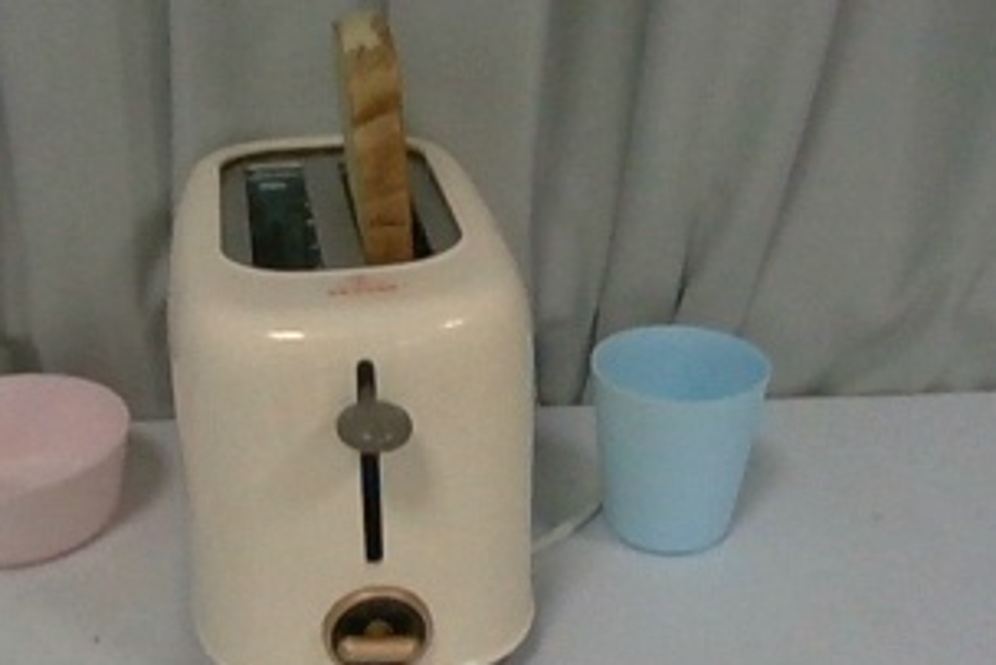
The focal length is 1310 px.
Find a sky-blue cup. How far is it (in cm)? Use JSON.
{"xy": [679, 437], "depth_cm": 52.4}
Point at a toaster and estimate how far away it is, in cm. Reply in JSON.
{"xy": [358, 417], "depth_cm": 41.1}
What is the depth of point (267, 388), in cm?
42.2
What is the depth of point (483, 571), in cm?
45.6
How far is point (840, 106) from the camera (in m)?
0.599
